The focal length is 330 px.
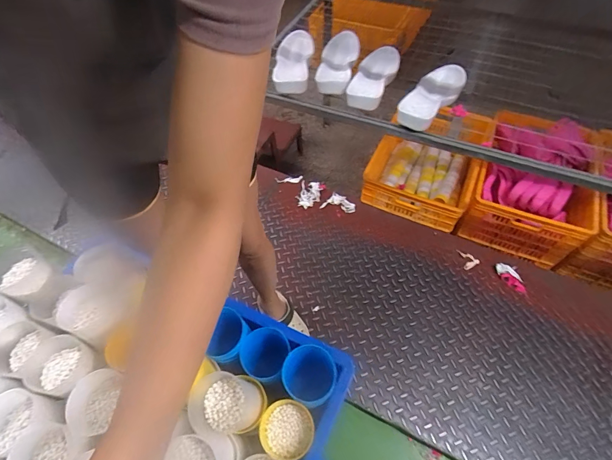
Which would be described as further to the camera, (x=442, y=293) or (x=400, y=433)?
(x=442, y=293)

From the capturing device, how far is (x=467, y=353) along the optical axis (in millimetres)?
981

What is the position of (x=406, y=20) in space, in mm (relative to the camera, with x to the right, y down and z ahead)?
(552, -1146, 1836)

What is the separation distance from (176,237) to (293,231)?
971 mm

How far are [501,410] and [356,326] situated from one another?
0.434m

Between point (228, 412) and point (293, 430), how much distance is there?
0.302 ft

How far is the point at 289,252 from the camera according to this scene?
119.0cm

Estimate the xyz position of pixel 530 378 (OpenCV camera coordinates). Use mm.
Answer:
(614, 406, 917)

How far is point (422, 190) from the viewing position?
1.576m

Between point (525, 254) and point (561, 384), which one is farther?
point (525, 254)

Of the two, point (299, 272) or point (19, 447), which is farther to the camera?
point (299, 272)

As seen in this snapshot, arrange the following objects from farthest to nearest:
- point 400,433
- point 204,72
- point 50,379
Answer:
point 400,433, point 50,379, point 204,72

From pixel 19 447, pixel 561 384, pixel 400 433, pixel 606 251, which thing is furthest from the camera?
pixel 606 251

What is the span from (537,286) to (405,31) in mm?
1468

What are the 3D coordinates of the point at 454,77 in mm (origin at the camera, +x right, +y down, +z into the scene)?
(455, -467, 1028)

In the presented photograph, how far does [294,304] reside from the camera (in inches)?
42.85

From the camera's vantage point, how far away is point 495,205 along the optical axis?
1.379 meters

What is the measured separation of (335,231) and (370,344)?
409 millimetres

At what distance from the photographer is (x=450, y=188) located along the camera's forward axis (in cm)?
151.7

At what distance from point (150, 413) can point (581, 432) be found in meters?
1.085

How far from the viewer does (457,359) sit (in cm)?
98.0

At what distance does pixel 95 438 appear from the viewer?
36.2 centimetres

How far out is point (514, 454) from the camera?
83.5 cm
